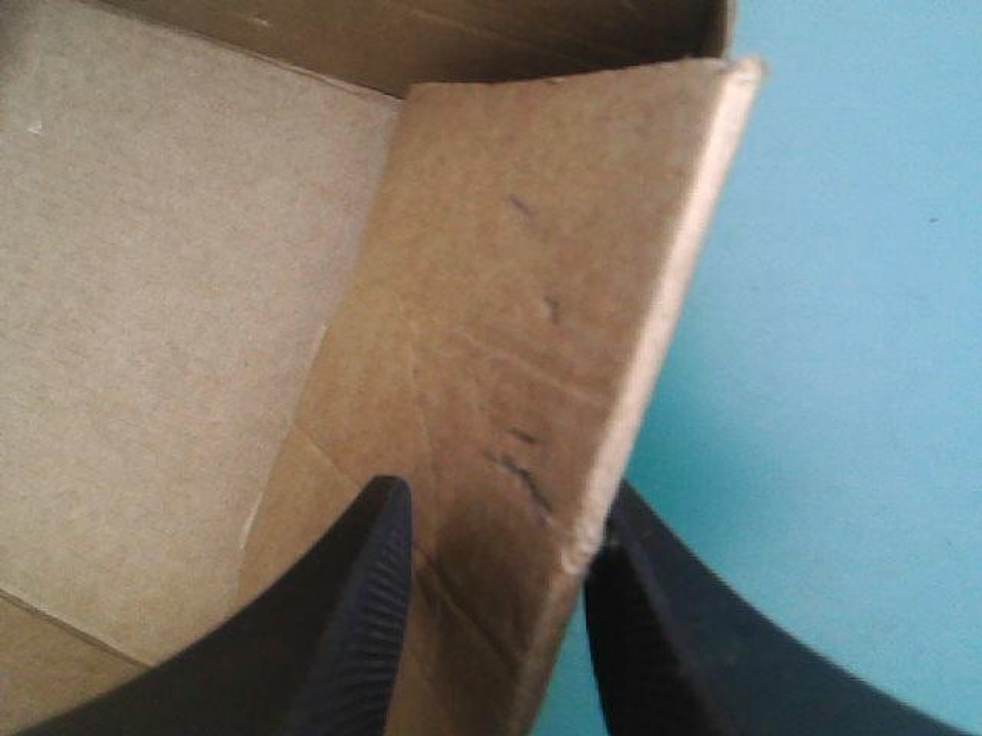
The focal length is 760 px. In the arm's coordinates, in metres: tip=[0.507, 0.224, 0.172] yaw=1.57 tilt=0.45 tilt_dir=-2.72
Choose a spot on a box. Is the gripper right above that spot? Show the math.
Box: pixel (301, 269)
Where the gripper would land: (497, 531)
Error right in the image ≈ -0.069 m
Error up in the image ≈ 0.053 m
Image right, in the arm's axes = (cos(yaw), sin(yaw)) = (cos(1.57), sin(1.57)) = (0.001, 1.000)
Image up, in the arm's axes = (-sin(yaw), cos(yaw)) = (-1.000, 0.001)
Move = error right × image right + error up × image up = -0.069 × (0.001, 1.000) + 0.053 × (-1.000, 0.001) = (-0.053, -0.069) m
Target = tip + move = (0.507, 0.224) + (-0.053, -0.069) = (0.454, 0.155) m
Distance to move = √((-0.053)² + (-0.069)²) = 0.087 m
Lined up (within 0.02 m)? 0.087 ≥ 0.02, so no
